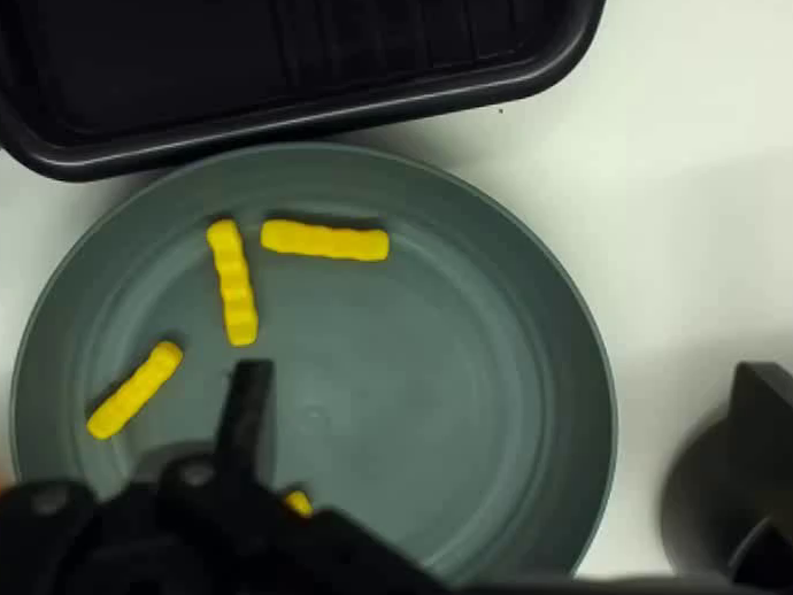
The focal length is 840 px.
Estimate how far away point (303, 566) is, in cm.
8.9
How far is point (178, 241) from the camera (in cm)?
35.4
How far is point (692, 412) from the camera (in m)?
0.380
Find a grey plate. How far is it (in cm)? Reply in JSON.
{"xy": [441, 418], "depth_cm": 37.8}
